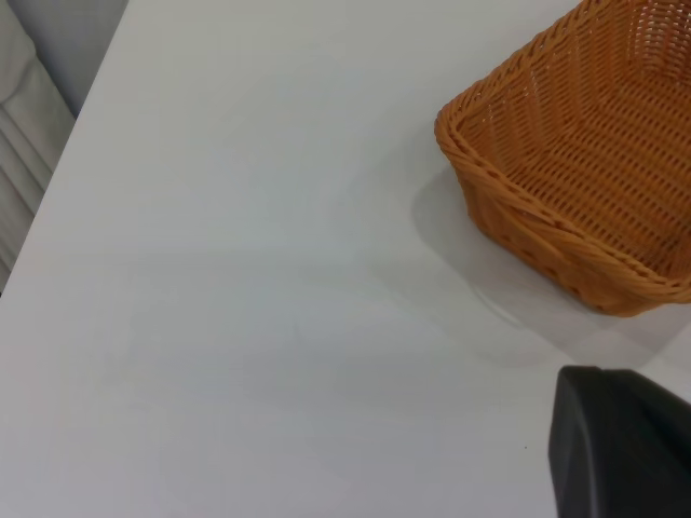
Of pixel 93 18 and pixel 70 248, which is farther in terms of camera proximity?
pixel 93 18

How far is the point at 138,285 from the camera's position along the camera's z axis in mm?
486

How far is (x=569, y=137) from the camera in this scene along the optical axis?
53.0 cm

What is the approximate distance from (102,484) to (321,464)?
0.135 meters

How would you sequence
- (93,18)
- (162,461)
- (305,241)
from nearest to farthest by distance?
(162,461)
(305,241)
(93,18)

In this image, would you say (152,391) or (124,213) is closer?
(152,391)

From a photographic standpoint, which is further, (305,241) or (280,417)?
(305,241)

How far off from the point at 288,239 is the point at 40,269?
7.27 inches

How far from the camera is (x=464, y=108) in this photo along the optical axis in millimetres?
437

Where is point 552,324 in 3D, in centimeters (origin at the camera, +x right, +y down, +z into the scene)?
(13.9, 4.0, 46.3)

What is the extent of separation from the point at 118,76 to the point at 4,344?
275mm

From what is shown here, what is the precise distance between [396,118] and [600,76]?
0.551ft

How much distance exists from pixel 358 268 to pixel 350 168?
0.321 feet

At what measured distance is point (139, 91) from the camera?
59.9 cm

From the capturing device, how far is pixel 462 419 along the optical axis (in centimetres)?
42.6

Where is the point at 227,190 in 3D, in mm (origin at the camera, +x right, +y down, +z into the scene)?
(-101, -62, 533)

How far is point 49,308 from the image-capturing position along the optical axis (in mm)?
478

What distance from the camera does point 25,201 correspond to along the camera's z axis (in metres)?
0.959

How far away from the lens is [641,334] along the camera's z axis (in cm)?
45.7

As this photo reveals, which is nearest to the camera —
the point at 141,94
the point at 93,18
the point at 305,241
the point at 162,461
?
the point at 162,461

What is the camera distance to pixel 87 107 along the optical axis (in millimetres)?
592

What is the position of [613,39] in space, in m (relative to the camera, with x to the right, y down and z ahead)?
(0.207, -0.182, 0.531)

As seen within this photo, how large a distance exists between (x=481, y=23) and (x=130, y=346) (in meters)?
0.436
